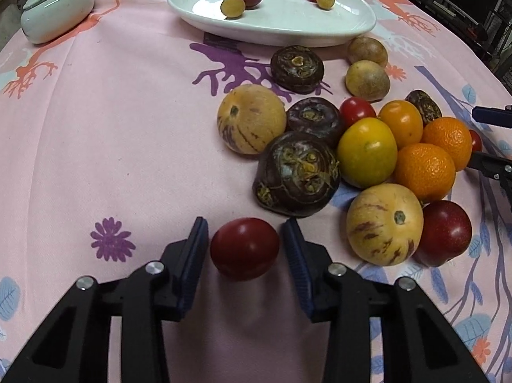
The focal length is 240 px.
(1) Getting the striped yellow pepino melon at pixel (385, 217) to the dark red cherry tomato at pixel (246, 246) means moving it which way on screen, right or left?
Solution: left
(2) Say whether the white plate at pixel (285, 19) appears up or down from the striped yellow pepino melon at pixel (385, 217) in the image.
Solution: up
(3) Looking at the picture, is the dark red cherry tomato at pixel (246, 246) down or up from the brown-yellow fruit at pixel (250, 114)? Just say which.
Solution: down
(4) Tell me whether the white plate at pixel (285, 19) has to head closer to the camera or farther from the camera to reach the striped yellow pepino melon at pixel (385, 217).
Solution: closer
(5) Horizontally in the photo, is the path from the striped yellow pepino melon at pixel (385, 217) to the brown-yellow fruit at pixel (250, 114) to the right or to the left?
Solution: left
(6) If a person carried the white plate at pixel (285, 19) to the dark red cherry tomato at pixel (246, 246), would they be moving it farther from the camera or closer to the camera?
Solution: closer
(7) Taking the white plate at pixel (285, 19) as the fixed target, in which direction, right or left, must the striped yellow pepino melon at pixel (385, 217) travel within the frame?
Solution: left
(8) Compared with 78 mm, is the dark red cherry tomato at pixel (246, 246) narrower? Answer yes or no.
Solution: yes
